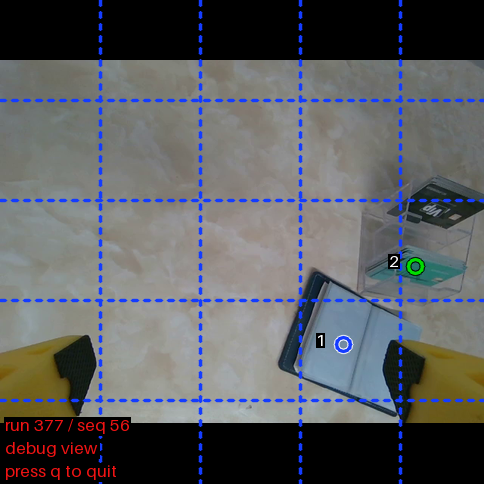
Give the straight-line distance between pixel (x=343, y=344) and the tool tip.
244 mm in a straight line.
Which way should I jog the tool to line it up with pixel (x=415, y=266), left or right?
Right, no doubt.
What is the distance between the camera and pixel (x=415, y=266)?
Roughly 308 mm.
